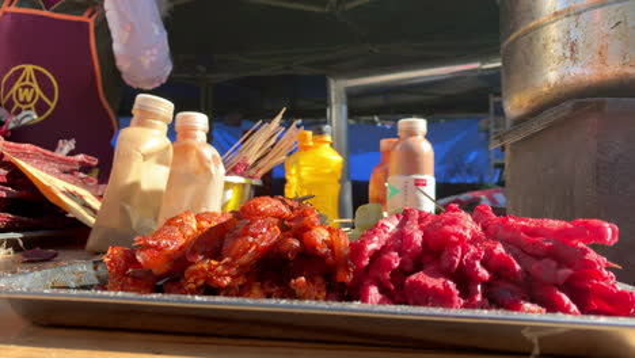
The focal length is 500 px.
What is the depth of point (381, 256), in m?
0.350
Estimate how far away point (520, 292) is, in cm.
32.9
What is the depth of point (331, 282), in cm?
35.8
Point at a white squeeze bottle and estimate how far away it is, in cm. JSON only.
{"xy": [136, 176], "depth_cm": 56.5}
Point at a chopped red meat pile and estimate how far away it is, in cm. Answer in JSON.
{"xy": [238, 254], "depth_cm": 34.8}
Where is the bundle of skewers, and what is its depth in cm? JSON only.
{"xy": [261, 148], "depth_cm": 78.0}
